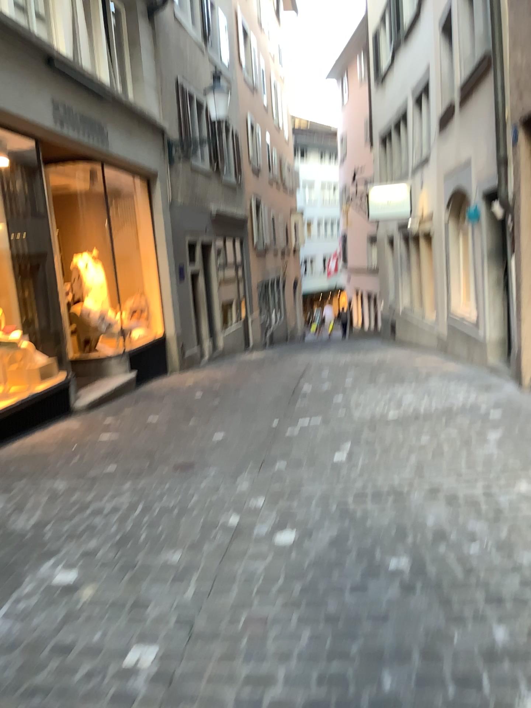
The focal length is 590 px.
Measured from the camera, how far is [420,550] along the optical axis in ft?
9.48

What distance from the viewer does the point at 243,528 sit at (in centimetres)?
334

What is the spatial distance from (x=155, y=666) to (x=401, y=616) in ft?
3.16

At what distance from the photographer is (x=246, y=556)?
9.82 ft

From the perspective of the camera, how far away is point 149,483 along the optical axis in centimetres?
410

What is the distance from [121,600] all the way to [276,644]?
77 centimetres

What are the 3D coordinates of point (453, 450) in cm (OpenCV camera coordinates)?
(144, 79, 448)

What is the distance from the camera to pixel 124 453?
478 centimetres

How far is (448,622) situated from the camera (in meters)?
2.27

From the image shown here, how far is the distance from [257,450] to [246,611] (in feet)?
7.73

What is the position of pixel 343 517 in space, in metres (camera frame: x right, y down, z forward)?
(0.45, 0.98, 3.39)

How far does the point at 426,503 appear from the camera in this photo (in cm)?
349

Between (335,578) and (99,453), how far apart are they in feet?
8.84

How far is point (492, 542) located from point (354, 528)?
2.32 feet

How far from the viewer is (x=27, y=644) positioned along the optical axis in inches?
89.7

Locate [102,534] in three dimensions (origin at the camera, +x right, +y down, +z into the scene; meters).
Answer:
(-0.91, 1.06, 3.32)

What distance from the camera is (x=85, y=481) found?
165 inches
